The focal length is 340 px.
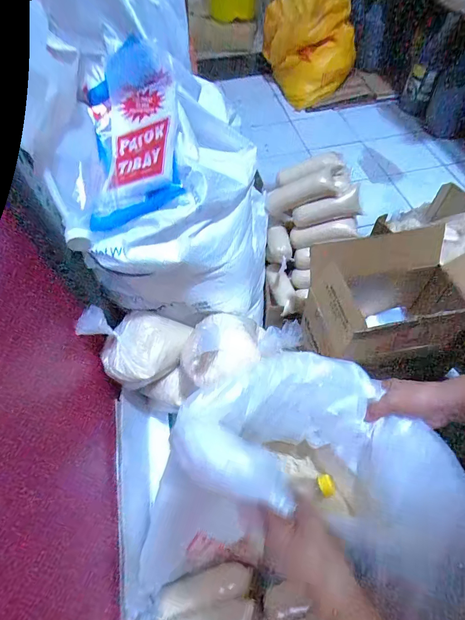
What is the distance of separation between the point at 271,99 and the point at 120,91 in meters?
1.03

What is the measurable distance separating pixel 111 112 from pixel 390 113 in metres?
1.13

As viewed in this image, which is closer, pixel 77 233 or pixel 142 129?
pixel 77 233

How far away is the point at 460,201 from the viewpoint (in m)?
0.81

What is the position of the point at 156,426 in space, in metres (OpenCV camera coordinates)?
(-0.153, 0.236, 0.685)

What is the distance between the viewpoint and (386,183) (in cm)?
110.6

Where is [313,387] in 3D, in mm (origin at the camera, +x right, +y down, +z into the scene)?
(115, 110, 485)

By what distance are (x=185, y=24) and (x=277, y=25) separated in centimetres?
102.0

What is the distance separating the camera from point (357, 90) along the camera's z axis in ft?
4.88

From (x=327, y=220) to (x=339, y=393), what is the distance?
375 mm

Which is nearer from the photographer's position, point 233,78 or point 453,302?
point 453,302

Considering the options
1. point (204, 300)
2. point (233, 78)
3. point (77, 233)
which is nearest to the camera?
point (77, 233)

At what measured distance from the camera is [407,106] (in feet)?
3.86

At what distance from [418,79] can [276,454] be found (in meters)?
1.36

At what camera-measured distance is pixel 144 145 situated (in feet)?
1.48

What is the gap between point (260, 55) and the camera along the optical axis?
142.2 centimetres

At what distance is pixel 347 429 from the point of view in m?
0.51

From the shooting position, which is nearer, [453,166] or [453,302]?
[453,302]

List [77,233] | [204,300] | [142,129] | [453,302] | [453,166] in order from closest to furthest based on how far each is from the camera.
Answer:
[77,233]
[142,129]
[204,300]
[453,302]
[453,166]

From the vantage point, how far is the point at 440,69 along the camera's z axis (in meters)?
1.00

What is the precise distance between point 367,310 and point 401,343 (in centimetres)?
18.2

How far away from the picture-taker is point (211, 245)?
0.46 meters

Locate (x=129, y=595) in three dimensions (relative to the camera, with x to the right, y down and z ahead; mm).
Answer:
(-144, 398, 474)
